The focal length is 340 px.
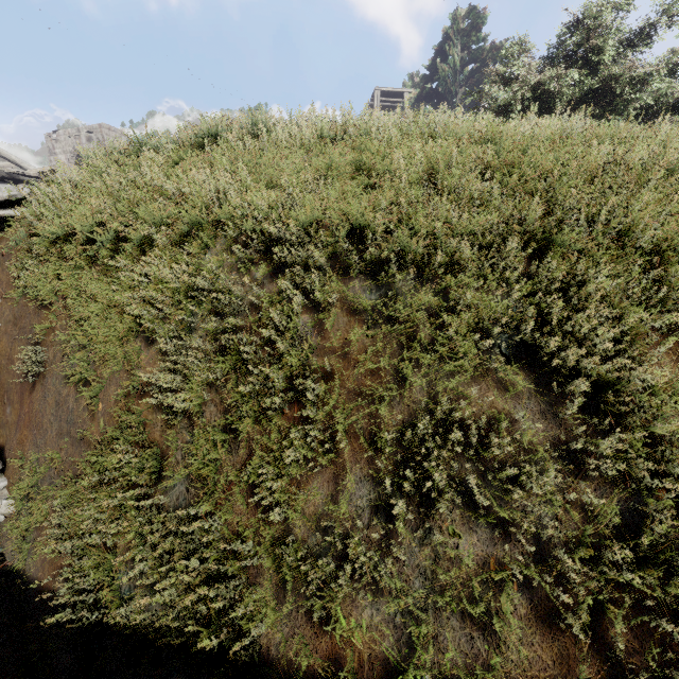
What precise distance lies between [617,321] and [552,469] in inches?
29.1

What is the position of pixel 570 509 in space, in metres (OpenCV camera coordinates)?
(0.99, 0.73, 1.46)

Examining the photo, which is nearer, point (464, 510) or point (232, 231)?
point (464, 510)

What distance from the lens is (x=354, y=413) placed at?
183 centimetres

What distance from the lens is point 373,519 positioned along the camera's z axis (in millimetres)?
1623

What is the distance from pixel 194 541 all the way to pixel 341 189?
2.22 m

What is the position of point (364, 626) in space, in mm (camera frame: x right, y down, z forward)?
(108, 1238, 1465)

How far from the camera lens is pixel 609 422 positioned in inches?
61.5

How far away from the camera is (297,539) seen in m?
1.68

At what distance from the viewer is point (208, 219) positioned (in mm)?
2275

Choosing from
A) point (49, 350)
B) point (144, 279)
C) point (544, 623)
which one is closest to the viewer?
point (544, 623)

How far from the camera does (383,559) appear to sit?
155 cm

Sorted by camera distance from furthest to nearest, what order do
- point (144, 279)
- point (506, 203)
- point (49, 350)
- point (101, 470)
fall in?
point (49, 350)
point (144, 279)
point (101, 470)
point (506, 203)

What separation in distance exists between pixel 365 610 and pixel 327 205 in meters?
2.14

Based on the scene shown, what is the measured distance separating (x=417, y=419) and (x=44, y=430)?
3011mm

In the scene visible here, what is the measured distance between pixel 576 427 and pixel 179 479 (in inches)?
83.7

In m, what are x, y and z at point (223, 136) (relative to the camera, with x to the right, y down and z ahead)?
(-0.98, -1.71, 2.86)

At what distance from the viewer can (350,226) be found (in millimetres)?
2188

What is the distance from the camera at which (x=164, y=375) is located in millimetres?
2086

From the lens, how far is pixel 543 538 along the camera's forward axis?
1.44 metres

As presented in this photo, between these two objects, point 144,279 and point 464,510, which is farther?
point 144,279

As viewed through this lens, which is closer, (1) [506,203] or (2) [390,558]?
(2) [390,558]

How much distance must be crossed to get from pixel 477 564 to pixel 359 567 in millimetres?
522
